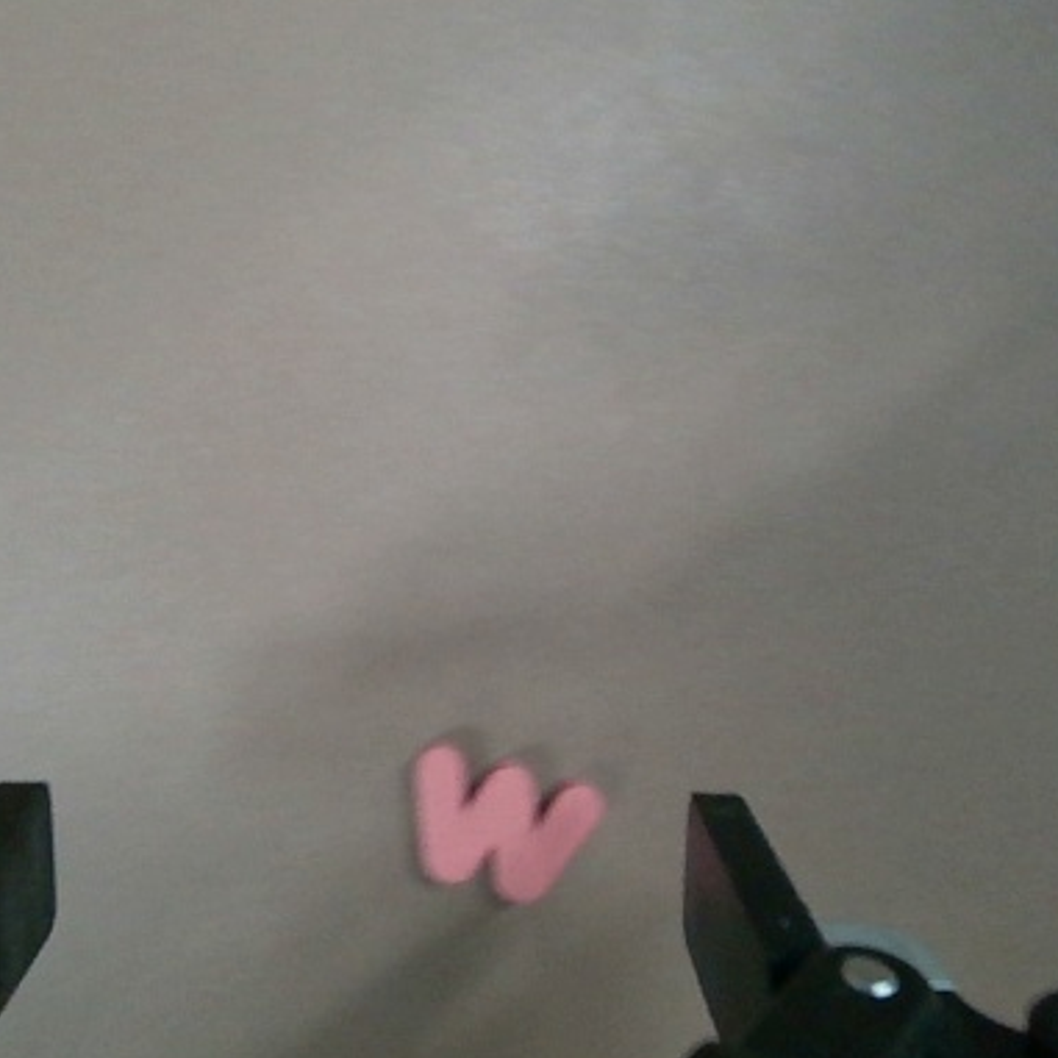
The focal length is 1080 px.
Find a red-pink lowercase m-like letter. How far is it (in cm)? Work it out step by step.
Position in the image: (470, 820)
Edges: (417, 806), (574, 852)
Size in pixels = √((574 - 417)² + (852 - 806)²) = 164 px
True size ≈ 3.1 cm
Distance = focal length × true size / size in pixels = 1080 × 3.1 / 164 = 20.4 cm
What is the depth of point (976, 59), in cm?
22.4
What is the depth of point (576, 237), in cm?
21.8
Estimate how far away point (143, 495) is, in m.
0.211
